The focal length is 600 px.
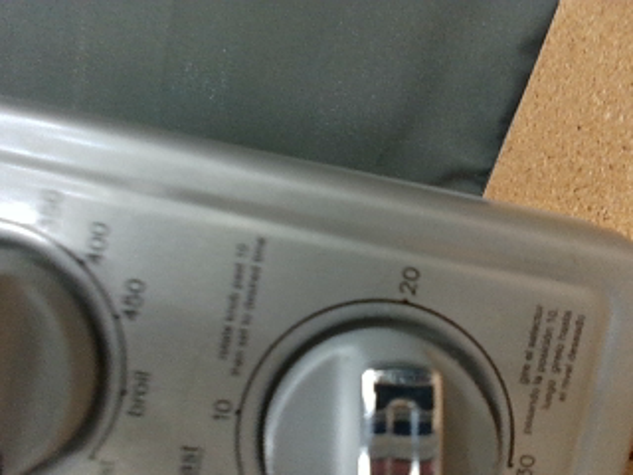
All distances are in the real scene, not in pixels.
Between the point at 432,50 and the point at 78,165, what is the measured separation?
0.285 metres

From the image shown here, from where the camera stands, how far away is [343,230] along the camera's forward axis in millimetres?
91

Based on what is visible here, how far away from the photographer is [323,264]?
0.092 m

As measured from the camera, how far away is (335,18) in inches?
13.32

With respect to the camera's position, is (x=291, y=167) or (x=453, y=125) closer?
(x=291, y=167)

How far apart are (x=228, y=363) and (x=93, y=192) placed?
3.2 centimetres

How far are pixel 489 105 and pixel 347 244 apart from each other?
11.14 inches

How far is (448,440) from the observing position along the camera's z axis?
8.9cm

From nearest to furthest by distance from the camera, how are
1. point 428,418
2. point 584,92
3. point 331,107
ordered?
point 428,418 → point 584,92 → point 331,107

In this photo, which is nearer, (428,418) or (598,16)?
(428,418)

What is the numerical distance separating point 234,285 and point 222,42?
0.282 meters

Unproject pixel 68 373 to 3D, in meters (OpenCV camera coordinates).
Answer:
(-0.038, 0.020, 0.089)

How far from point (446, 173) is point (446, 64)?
0.206 ft

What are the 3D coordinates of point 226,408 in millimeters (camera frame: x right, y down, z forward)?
(-15, 26, 93)

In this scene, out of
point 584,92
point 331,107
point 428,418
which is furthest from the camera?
point 331,107

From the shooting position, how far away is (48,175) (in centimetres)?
9.0

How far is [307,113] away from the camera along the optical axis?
13.98 inches

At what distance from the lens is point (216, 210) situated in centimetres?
9.0

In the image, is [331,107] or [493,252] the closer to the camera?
[493,252]

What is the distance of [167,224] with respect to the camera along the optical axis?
90 mm

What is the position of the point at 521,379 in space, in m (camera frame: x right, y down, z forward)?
(0.031, 0.022, 0.096)

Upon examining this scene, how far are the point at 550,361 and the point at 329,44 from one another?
280 millimetres

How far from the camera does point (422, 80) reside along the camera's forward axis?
0.347 m
